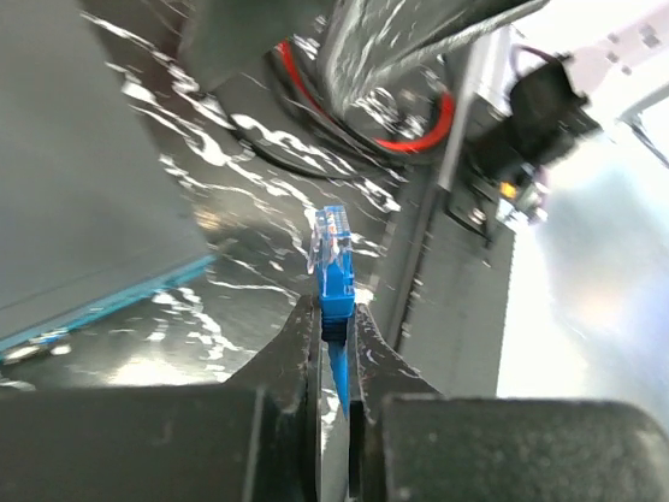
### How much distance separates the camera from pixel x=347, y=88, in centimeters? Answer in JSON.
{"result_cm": 11.1}

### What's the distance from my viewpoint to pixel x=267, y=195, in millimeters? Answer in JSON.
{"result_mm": 410}

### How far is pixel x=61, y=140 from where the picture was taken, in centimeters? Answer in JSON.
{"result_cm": 30.0}

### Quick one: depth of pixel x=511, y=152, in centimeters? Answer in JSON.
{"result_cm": 50.4}

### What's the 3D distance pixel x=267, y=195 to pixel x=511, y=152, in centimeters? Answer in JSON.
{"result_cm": 27.4}

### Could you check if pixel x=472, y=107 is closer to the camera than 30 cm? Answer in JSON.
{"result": false}

